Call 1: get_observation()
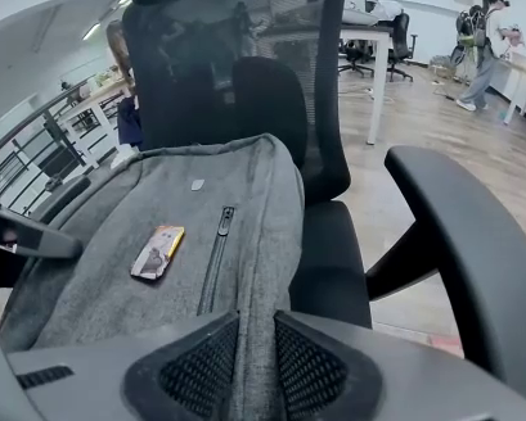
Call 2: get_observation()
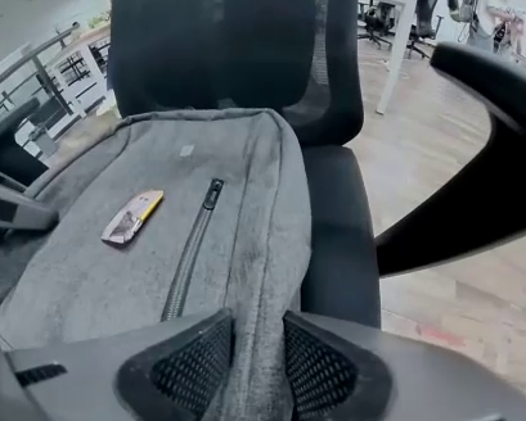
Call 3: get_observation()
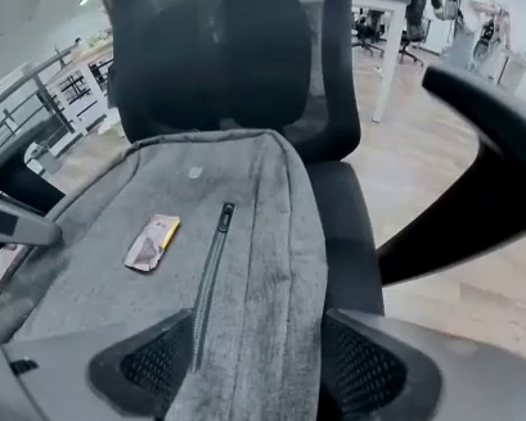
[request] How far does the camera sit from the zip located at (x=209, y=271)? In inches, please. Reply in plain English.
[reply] The zip located at (x=209, y=271) is at a depth of 5.4 in.
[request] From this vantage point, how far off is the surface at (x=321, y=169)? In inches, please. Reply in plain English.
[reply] The z-distance from the camera to the surface at (x=321, y=169) is 12.6 in.
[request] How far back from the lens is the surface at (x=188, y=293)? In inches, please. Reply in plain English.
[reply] The camera depth at the surface at (x=188, y=293) is 5.0 in.
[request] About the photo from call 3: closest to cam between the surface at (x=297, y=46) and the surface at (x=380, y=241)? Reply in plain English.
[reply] Out of the surface at (x=297, y=46) and the surface at (x=380, y=241), closest to the camera is the surface at (x=297, y=46).
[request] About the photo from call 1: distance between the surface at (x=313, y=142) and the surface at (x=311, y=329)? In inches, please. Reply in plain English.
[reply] The 3D distance between the surface at (x=313, y=142) and the surface at (x=311, y=329) comes to 13.7 in.
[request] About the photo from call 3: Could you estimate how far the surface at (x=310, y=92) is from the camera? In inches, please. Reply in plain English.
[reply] The surface at (x=310, y=92) sits 11.1 in from the camera.
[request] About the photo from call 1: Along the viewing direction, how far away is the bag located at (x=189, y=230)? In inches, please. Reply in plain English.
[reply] Seen from the camera, the bag located at (x=189, y=230) lies at a depth of 7.8 in.
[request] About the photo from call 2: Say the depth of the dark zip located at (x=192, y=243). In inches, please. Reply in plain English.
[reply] From the lens, the dark zip located at (x=192, y=243) is about 6.0 in away.
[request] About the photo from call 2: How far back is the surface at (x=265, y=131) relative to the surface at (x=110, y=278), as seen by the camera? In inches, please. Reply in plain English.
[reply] The surface at (x=265, y=131) sits deeper in the scene than the surface at (x=110, y=278), by 3.4 in.
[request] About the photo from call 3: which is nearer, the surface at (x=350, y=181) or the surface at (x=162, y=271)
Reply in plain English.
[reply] Of the surface at (x=162, y=271) and the surface at (x=350, y=181), the one nearer the lens is the surface at (x=162, y=271).
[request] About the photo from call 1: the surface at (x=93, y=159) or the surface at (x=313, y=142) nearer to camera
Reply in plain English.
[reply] Of the surface at (x=93, y=159) and the surface at (x=313, y=142), the one in front from the camera's view is the surface at (x=313, y=142).
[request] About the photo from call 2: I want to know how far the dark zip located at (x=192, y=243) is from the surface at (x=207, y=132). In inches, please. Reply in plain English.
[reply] The distance of the dark zip located at (x=192, y=243) from the surface at (x=207, y=132) is about 6.7 in.
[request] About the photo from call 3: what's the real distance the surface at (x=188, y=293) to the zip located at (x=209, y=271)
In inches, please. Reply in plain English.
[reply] The distance from the surface at (x=188, y=293) to the zip located at (x=209, y=271) is 0.9 in.
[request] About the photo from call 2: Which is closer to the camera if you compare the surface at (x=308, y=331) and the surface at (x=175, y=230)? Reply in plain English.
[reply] Of the surface at (x=308, y=331) and the surface at (x=175, y=230), the shallower in depth is the surface at (x=308, y=331).
